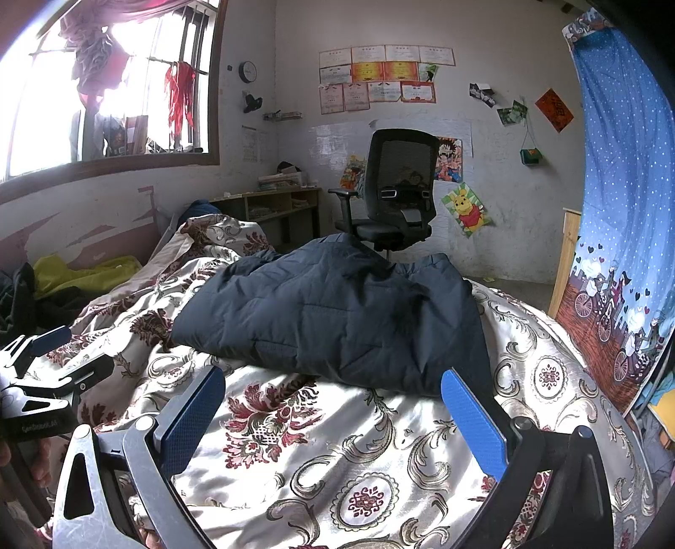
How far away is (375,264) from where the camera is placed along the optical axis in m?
0.459

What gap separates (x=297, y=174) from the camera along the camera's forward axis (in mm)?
1927

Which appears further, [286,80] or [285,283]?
[286,80]

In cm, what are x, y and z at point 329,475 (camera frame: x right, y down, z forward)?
(-0.3, 20.4, 24.1)

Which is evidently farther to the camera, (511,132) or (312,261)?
(511,132)

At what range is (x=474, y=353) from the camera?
0.320 metres

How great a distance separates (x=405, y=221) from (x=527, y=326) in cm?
94.8

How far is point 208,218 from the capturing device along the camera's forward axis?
33.68 inches

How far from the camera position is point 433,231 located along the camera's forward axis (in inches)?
78.04

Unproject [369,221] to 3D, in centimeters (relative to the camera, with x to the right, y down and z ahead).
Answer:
(20.7, -39.7, 136.9)

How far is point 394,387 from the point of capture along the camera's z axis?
0.329 metres

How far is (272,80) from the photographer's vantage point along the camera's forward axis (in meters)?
1.718

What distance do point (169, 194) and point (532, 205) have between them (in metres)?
2.595

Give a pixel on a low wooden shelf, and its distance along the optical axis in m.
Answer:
[274, 207], 1.483 m

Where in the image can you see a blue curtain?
(625, 211)

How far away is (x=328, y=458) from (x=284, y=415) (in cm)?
11.1

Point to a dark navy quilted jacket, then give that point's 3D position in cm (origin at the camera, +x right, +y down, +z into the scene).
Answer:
(338, 313), at (0.9, 2.6, 35.6)

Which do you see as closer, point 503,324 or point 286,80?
point 503,324

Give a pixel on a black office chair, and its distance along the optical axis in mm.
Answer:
[397, 199], 1199 mm

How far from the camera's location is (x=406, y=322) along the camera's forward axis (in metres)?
0.362

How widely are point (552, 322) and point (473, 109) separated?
1992mm
